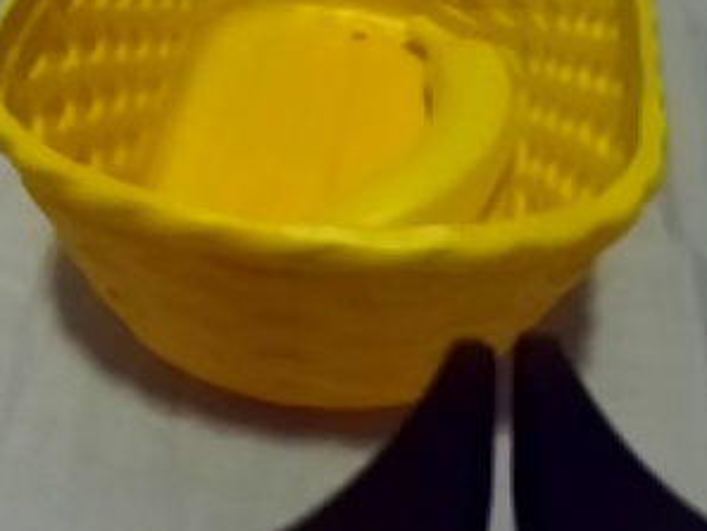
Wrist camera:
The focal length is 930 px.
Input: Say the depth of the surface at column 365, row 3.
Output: 395 mm
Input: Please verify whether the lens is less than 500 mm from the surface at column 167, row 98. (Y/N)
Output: Y
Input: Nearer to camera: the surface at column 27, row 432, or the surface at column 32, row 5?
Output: the surface at column 32, row 5
